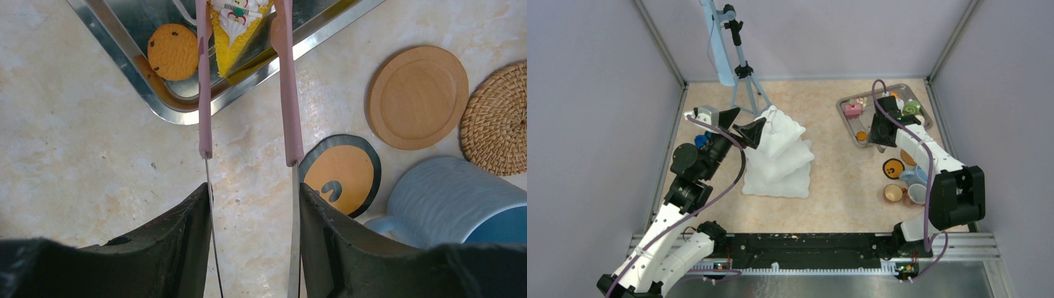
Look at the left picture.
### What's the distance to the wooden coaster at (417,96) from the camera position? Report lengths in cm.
Approximately 23.3cm

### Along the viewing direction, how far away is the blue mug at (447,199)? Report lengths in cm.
Approximately 20.5cm

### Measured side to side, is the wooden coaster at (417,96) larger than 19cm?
No

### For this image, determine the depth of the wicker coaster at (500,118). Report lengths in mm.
Approximately 242mm

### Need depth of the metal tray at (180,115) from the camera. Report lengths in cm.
Approximately 22.1cm

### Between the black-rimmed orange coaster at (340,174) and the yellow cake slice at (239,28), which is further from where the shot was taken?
The black-rimmed orange coaster

